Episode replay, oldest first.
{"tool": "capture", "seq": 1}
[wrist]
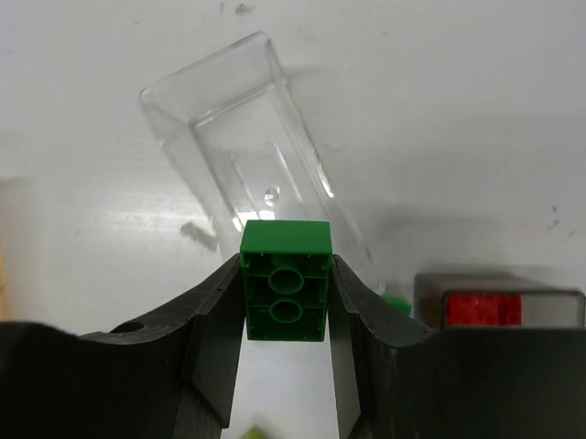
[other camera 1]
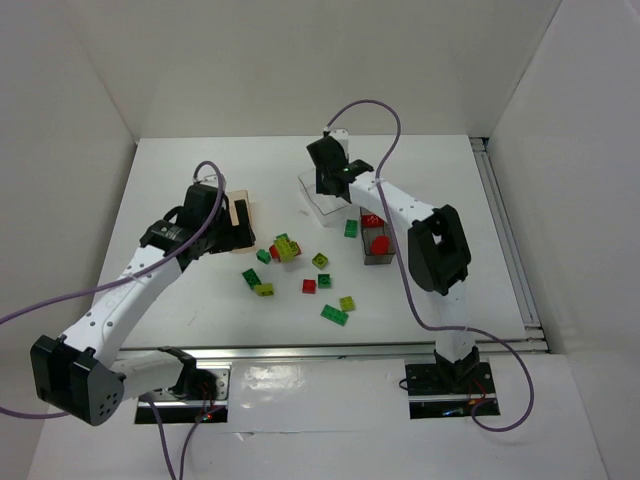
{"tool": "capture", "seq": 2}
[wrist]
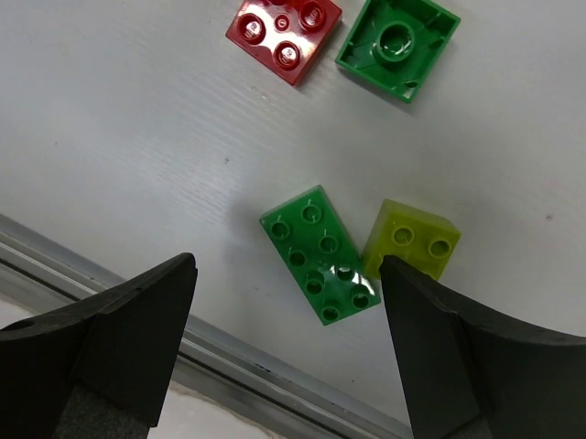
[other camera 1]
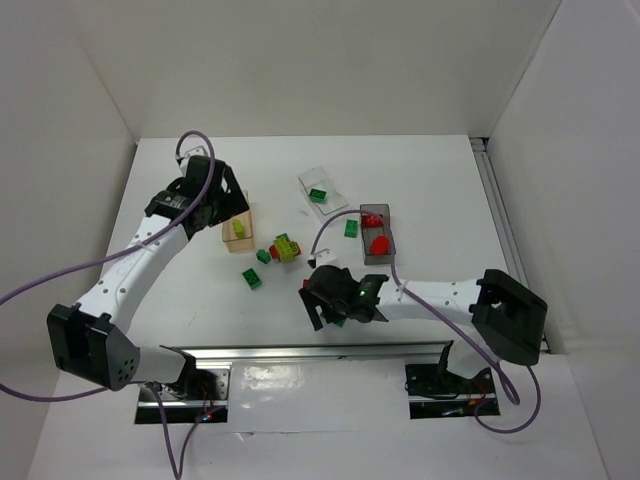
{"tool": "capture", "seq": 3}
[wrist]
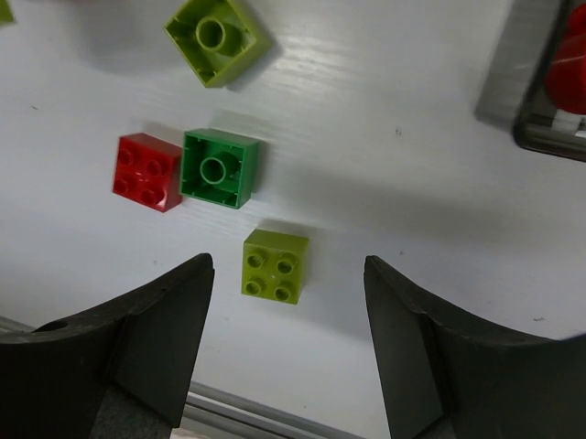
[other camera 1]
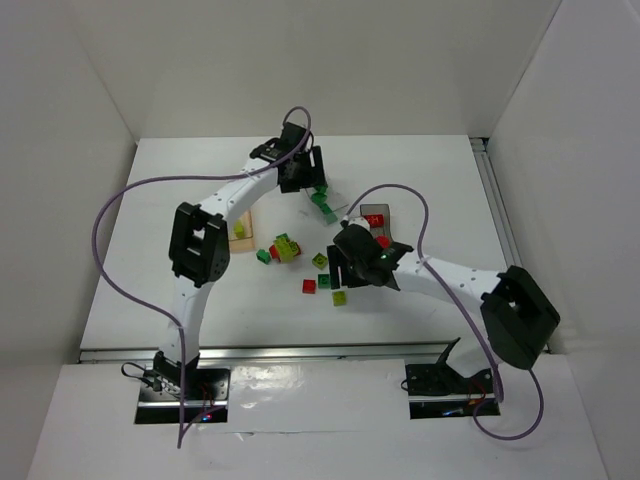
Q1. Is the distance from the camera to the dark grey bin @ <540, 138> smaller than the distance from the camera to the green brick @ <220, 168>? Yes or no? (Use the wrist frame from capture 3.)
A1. Yes.

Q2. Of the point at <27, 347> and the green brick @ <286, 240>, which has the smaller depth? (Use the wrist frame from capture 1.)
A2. The point at <27, 347>.

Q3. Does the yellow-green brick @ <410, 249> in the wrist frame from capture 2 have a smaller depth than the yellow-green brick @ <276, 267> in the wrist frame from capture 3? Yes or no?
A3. Yes.

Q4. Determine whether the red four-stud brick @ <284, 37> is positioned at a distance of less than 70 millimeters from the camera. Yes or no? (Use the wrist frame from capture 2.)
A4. No.

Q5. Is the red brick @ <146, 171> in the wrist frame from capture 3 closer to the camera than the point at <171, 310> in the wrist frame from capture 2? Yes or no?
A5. No.

